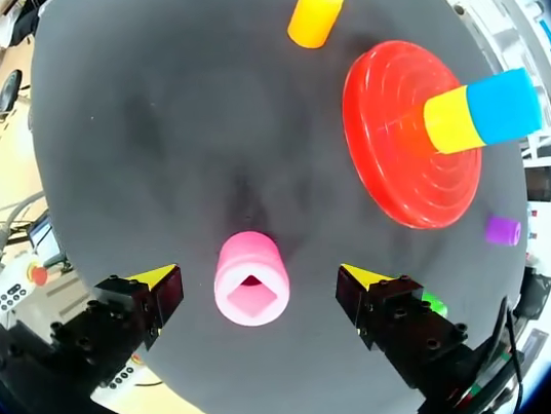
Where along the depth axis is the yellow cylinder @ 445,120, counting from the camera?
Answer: roughly 4.3 in
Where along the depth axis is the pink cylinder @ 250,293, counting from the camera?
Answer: roughly 3.5 in
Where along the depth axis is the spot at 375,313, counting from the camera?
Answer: roughly 2.6 in
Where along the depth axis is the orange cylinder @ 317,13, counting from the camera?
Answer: roughly 3.9 in
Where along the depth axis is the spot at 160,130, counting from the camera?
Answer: roughly 5.0 in
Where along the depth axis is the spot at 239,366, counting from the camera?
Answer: roughly 5.9 in
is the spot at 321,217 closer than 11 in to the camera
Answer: yes
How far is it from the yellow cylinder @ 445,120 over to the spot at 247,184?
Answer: roughly 5.8 in
